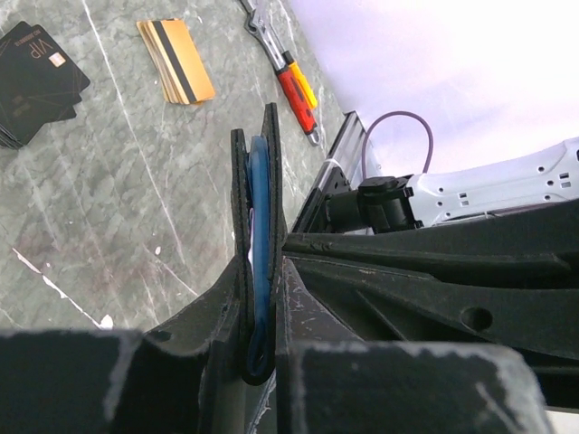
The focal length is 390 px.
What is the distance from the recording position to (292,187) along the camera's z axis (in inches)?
22.39

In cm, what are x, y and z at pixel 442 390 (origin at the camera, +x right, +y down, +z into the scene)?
(1.2, 1.4, 3.1)

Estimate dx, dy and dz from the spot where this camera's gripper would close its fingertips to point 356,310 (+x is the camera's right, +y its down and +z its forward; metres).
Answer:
(0.035, 0.019, 0.007)

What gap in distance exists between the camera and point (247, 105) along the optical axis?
518mm

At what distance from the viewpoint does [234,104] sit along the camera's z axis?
49.6 cm

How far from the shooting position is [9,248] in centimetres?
26.1

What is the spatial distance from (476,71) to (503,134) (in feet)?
0.451

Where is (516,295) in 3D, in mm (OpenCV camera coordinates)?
(75, 26, 130)

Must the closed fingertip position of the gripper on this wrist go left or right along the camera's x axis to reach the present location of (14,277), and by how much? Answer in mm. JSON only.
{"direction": "left", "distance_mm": 179}

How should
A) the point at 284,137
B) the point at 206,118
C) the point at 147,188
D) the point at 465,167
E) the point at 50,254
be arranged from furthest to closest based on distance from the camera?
1. the point at 465,167
2. the point at 284,137
3. the point at 206,118
4. the point at 147,188
5. the point at 50,254

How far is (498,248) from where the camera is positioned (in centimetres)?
14.0

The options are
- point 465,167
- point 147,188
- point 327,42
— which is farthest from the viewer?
point 465,167

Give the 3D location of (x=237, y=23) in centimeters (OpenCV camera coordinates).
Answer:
(-7.1, -26.6, 53.3)

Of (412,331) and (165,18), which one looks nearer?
(412,331)

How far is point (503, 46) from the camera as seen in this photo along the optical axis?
0.649 metres

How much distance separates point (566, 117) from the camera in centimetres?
68.7

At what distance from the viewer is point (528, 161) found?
1.470ft

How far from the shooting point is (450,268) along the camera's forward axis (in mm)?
146

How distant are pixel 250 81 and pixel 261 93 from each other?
0.025 meters

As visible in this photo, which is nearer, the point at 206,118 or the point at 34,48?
the point at 34,48

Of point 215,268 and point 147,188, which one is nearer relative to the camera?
point 147,188

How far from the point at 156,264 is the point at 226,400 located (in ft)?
1.035

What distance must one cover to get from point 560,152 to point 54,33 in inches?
20.01

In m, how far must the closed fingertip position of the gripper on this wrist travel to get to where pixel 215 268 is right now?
0.278

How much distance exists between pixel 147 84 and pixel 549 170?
43.6 centimetres

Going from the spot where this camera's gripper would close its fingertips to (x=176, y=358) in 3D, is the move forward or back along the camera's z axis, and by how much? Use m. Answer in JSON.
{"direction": "back", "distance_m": 0.109}

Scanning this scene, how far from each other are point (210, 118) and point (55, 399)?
0.447 meters
